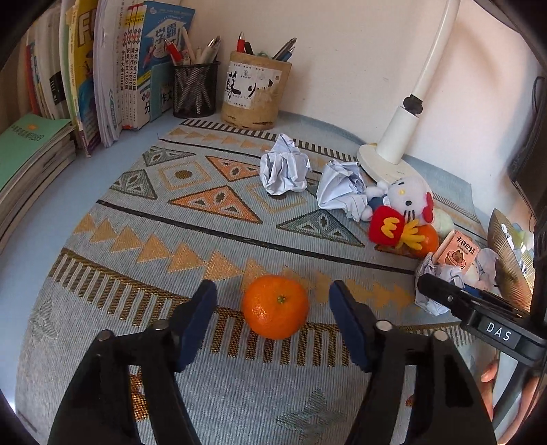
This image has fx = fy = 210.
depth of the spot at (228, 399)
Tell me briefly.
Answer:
I'd estimate 88 mm.
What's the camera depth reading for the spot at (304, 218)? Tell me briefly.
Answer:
Approximately 195 mm.
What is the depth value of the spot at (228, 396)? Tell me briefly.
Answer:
That's 89 mm.
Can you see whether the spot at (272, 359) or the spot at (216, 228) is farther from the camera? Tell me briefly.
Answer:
The spot at (216, 228) lies farther out.
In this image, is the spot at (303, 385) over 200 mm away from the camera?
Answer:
no
